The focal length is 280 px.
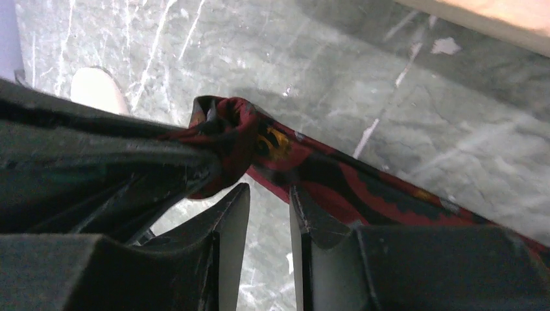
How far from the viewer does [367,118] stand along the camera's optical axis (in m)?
0.129

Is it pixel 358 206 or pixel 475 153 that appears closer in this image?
pixel 475 153

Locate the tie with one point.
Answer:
(337, 188)

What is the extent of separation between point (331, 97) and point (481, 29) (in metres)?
0.065

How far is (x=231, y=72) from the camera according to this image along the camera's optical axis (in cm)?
17.3

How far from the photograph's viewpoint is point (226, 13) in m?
0.164

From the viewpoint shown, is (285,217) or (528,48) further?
(285,217)

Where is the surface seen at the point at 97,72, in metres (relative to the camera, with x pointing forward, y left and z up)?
(0.275, 0.180, 0.081)

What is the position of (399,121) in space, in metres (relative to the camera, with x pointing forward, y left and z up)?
(0.121, -0.052, 0.014)

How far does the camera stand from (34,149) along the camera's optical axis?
71 millimetres

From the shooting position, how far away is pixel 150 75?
0.226 metres

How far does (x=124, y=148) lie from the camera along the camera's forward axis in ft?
0.302

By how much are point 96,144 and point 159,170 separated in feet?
0.086

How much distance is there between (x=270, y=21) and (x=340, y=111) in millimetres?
61

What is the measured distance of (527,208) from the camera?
101 millimetres

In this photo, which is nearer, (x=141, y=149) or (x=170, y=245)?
(x=170, y=245)

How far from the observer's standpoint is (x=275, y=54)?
0.150 m
